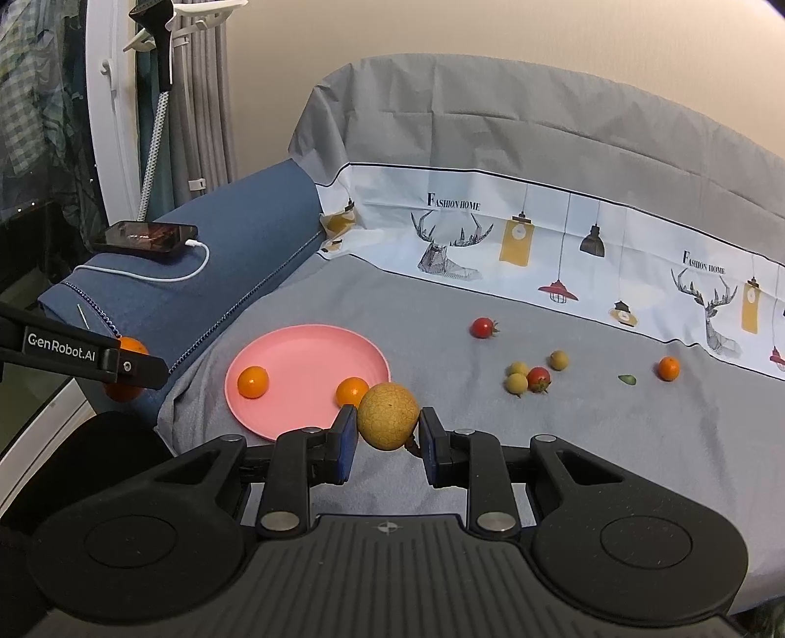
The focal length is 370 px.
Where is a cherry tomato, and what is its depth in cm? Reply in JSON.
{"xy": [484, 326], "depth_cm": 53.7}
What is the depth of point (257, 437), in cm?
37.3
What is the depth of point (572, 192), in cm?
66.4
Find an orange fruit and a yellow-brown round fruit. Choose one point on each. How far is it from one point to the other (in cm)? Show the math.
Orange fruit: pixel (353, 388), depth ≈ 40.4 cm
Yellow-brown round fruit: pixel (388, 411), depth ≈ 13.2 cm
Offset in the image plane ≈ 5.5 cm
Depth offset = 40.4 - 13.2 = 27.2 cm
Distance = sqrt(offset in the image plane^2 + depth offset^2) = sqrt(5.5^2 + 27.2^2) = 27.8 cm
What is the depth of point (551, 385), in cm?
46.2
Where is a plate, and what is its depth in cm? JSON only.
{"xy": [306, 362], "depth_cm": 47.1}
